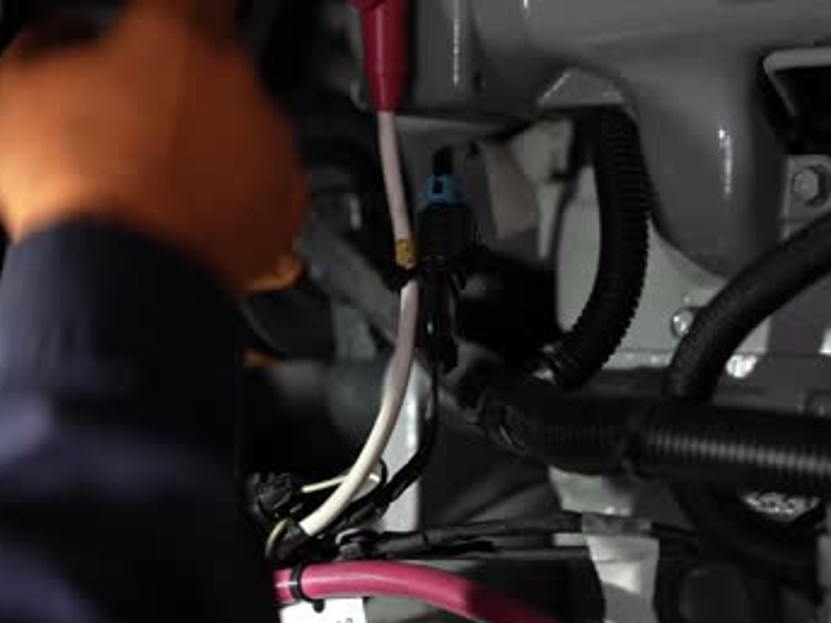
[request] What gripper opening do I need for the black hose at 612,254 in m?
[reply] 0.021 metres
